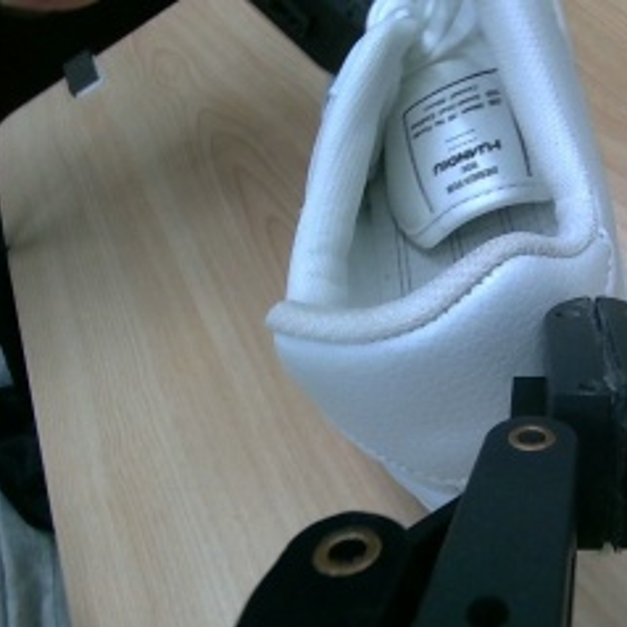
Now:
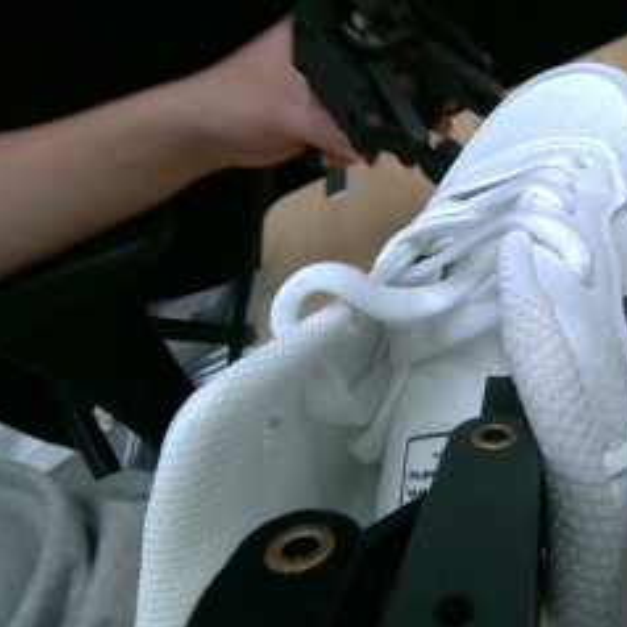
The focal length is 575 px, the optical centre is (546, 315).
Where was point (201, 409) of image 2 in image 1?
moved
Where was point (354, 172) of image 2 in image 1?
[105, 62]
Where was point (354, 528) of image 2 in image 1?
on the gripper
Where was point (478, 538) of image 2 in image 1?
on the gripper
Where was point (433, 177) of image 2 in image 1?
out of view
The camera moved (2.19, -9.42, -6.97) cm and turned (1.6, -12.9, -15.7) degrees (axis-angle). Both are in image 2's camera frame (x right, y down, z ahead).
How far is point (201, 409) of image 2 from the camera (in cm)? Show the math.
Match in image 1: it moved, so can't triangulate
Depth ≈ 8.7 cm
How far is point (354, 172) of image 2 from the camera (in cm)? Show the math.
Match in image 1: (105, 62)
Lens distortion: small
With the camera's turn undone = (105, 62) rotated by (-1.6, 12.9, 15.7) degrees = (354, 29)
Shift in y = 29 - 172 = -143 px
Pixels from centre = 29 - 315 = -286 px
Depth = (focal length * move down - pixels from centre * move ahead) / shift = (575 * (-9.42) - (-286) * (-6.97)) / (-143) = (-5416.5 - 1993.42) / (-143) = -7409.92 / (-143) = 51.8 cm
